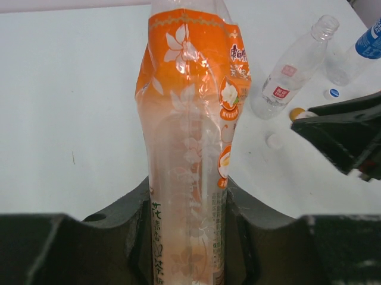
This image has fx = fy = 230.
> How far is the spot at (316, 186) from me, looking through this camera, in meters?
Somewhere near 0.466 meters.
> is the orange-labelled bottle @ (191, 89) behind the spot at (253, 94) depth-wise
no
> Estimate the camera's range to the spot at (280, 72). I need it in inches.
Somewhere near 15.9 inches.
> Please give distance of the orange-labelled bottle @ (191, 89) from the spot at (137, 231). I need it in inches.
Roughly 2.0 inches.
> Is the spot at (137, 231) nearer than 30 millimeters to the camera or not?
no
